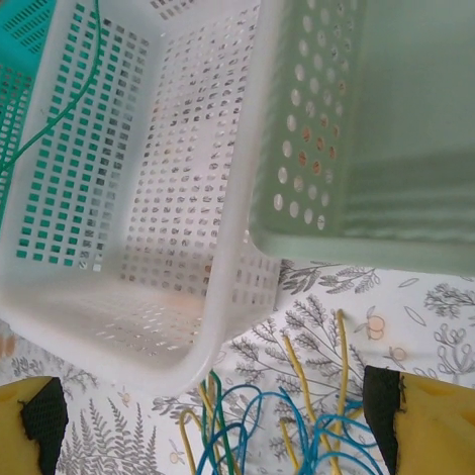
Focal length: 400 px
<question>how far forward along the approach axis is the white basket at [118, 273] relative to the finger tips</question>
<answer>272 mm.</answer>
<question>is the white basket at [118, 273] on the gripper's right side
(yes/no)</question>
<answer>No.</answer>
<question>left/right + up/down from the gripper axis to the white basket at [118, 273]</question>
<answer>Left: 91 mm, then down: 121 mm.</answer>
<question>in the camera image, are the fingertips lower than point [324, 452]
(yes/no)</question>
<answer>No.</answer>
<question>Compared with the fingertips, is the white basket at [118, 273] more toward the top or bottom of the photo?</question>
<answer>Top.</answer>
